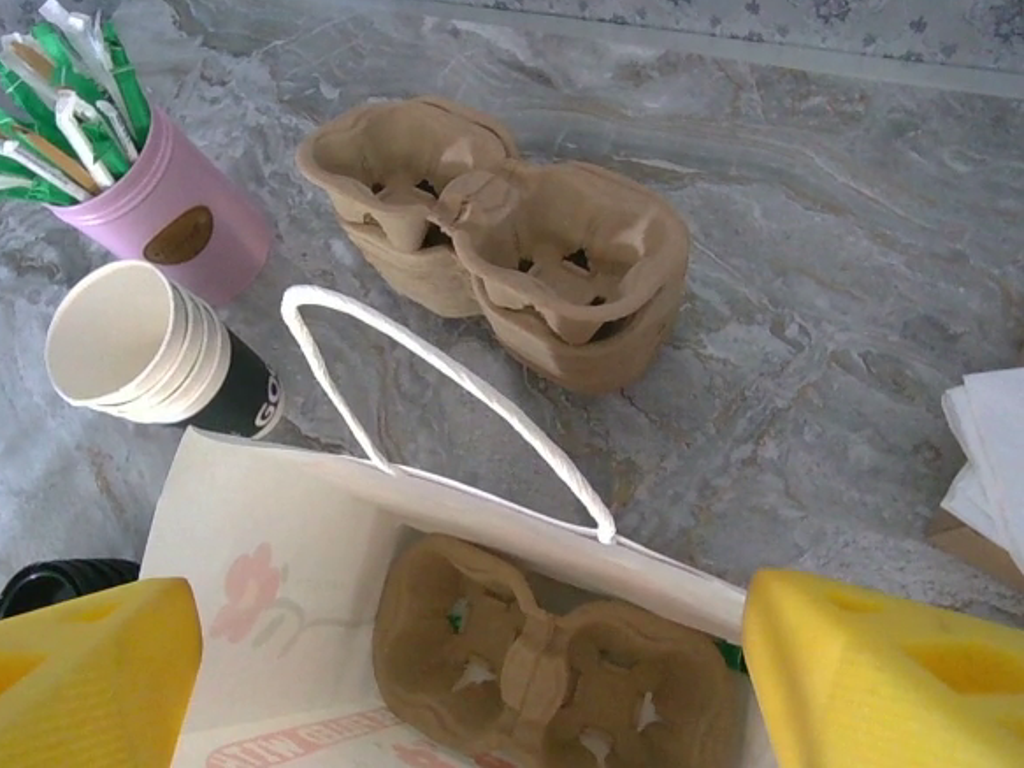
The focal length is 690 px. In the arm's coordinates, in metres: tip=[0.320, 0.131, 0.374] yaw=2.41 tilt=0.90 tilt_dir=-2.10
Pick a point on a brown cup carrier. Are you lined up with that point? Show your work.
Brown cup carrier: at (554, 663)
Spot straight below the gripper: (615, 650)
Gap right in the image: about -0.029 m
Gap up in the image: about -0.006 m
Image right, in the arm's axes = (cos(yaw), sin(yaw)) = (cos(2.41), sin(2.41)) = (-0.744, 0.668)
Image up, in the arm's axes = (-sin(yaw), cos(yaw)) = (-0.668, -0.744)
Move = gap right * image right + gap up * image up = -0.029 * (-0.744, 0.668) + (-0.006) * (-0.668, -0.744) = (0.026, -0.015) m
Target = tip + move = (0.320, 0.131) + (0.026, -0.015) = (0.346, 0.116) m
Distance to move = sqrt(0.026^2 + (-0.015)^2) = 0.030 m
Lined up (within 0.02 m)? 0.030 >= 0.02, so no
